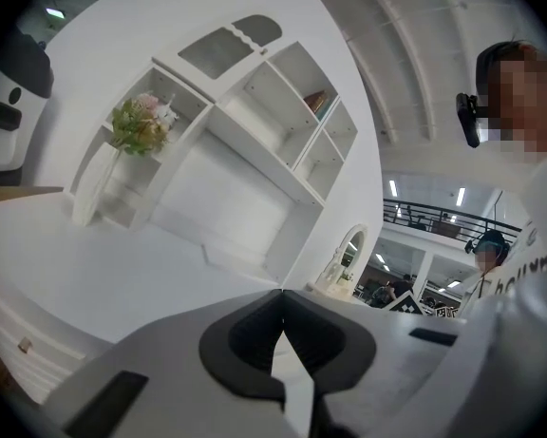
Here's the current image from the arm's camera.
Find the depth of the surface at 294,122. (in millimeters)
About 712 mm.
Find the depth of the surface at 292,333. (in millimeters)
About 88 mm.
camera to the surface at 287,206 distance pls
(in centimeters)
About 94.3 cm.
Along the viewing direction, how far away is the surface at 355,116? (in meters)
About 1.153 m.
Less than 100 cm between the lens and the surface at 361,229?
No.
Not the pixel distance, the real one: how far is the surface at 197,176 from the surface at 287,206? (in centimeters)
About 56.5 cm.
